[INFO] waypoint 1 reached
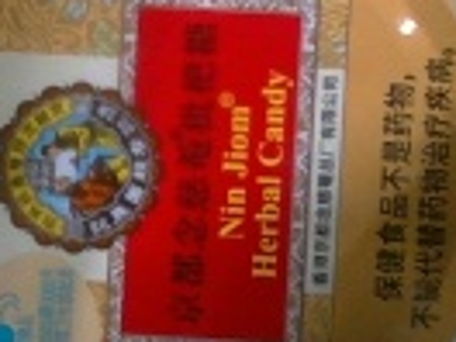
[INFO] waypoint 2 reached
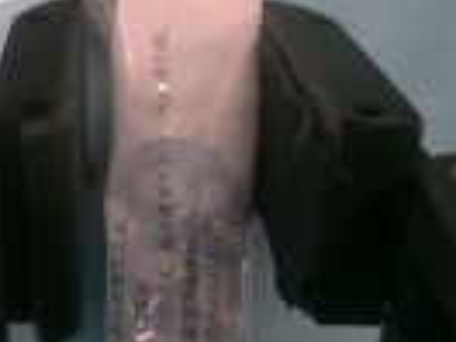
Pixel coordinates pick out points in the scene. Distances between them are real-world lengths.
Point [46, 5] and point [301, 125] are 4cm apart.
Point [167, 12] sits 9cm from the camera.
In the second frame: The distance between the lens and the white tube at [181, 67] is 9cm.
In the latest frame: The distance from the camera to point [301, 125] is 8cm.
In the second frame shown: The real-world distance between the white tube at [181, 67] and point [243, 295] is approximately 3cm.
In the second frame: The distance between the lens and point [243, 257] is 9cm.
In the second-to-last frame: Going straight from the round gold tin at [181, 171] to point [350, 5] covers 2cm.
